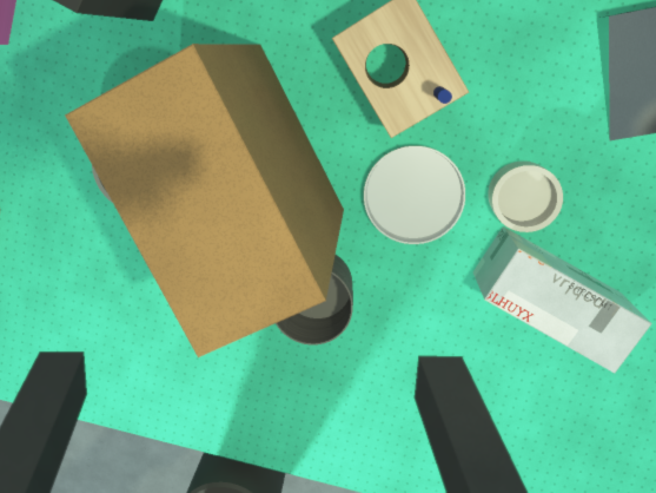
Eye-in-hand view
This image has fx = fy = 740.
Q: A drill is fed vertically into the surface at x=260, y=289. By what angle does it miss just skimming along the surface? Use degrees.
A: roughly 90 degrees
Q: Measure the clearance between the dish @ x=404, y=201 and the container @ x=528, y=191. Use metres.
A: roughly 0.019 metres
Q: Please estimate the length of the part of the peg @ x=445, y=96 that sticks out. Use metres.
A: roughly 0.043 metres
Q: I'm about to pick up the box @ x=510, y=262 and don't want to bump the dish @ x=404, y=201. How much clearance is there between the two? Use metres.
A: roughly 0.036 metres
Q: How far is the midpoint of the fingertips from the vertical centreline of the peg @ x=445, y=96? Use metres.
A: roughly 0.081 metres
